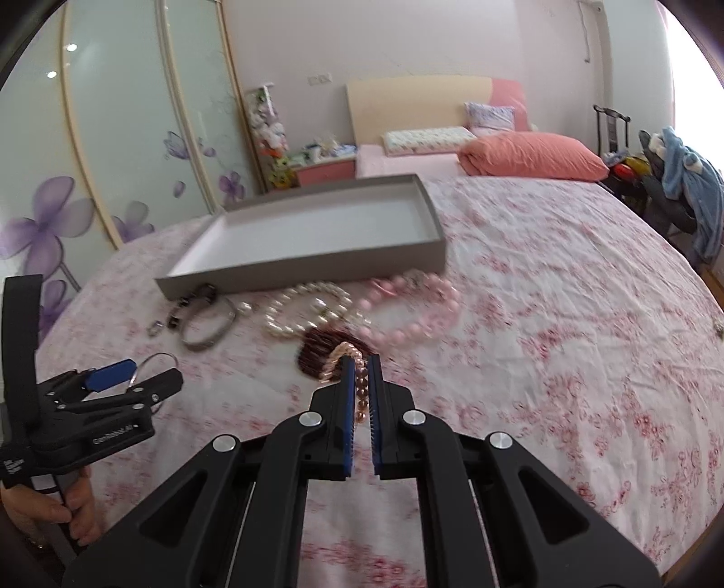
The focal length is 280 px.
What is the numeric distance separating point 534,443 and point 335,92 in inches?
94.26

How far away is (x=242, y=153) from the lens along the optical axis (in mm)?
1900

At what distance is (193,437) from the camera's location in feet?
0.498

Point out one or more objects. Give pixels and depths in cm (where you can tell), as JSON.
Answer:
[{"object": "peach pearl bracelet", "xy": [344, 358]}, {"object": "tray", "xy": [307, 272], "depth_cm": 24.9}]

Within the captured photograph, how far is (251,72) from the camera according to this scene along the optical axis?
162.6 centimetres

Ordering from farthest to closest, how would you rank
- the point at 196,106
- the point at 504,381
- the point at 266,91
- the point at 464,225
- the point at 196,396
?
1. the point at 266,91
2. the point at 196,106
3. the point at 464,225
4. the point at 196,396
5. the point at 504,381

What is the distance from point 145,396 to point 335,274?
18.6 cm

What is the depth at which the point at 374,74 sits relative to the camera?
1.691 meters

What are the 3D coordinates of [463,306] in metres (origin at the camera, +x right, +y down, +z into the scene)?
(0.080, 0.010, 0.212)

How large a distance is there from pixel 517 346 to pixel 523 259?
113 mm

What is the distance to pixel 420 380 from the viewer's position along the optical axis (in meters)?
0.170

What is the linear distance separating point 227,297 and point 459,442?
269 millimetres

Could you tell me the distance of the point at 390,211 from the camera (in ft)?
1.171

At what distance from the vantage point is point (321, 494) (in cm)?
12.1

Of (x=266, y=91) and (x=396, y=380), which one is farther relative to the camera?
(x=266, y=91)

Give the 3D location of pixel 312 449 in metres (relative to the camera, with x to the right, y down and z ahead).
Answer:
(-0.013, 0.040, 0.063)

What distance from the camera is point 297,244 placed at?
0.329 m

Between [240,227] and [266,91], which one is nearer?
[240,227]
